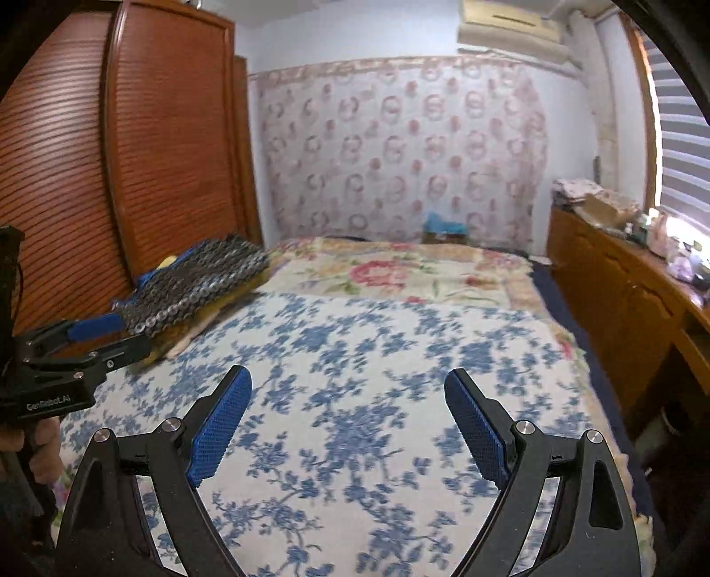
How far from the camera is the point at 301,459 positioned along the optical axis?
8.58 inches

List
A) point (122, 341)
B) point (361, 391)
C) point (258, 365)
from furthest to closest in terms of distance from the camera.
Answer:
1. point (258, 365)
2. point (361, 391)
3. point (122, 341)

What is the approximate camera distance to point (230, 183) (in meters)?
1.20

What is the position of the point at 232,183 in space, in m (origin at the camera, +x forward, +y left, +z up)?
(1.218, 0.590, 0.560)

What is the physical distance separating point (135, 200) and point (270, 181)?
1602 millimetres

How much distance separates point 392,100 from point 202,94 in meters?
1.36

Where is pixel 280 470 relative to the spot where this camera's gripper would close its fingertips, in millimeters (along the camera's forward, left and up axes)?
(77, 63, -125)

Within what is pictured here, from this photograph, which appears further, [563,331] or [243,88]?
[243,88]

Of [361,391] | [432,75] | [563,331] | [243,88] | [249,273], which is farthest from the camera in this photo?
[243,88]

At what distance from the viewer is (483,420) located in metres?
0.08

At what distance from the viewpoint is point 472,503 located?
0.16 m

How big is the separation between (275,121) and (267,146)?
0.743 feet

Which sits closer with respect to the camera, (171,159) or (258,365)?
(258,365)

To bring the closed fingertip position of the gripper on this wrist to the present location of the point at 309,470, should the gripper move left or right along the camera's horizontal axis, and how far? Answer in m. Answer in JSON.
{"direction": "left", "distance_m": 0.036}

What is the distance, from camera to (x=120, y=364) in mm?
127

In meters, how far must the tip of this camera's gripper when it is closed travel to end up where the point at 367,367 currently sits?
0.20

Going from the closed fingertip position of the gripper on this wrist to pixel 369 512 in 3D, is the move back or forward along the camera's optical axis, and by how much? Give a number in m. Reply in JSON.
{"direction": "forward", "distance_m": 0.040}

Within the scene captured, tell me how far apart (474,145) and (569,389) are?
1954 millimetres

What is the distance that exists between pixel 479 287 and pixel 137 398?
44.63 inches

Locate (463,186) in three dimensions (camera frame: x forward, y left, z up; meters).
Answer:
(1.806, -0.866, 0.808)

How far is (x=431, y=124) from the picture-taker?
1.65 meters

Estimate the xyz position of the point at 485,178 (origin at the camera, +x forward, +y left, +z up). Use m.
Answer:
(1.718, -1.017, 0.857)

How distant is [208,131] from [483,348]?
133.1 cm

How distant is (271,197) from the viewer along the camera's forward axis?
2.23m

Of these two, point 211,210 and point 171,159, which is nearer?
point 171,159

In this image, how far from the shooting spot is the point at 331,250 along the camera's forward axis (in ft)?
4.71

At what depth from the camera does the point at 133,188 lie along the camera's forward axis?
67.4 centimetres
